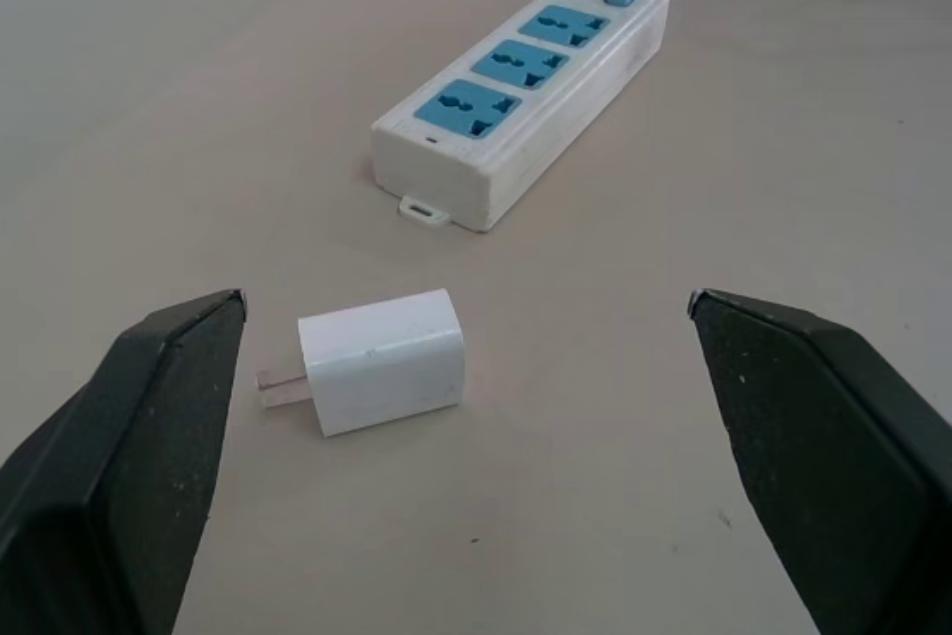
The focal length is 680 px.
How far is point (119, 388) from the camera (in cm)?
6.7
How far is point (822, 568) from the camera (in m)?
0.071
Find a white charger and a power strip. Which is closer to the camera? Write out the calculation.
White charger: at (376, 359), depth ≈ 18.7 cm
Power strip: at (524, 102), depth ≈ 27.4 cm
Depths: 18.7 < 27.4
Answer: white charger
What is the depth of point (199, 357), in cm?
8.3
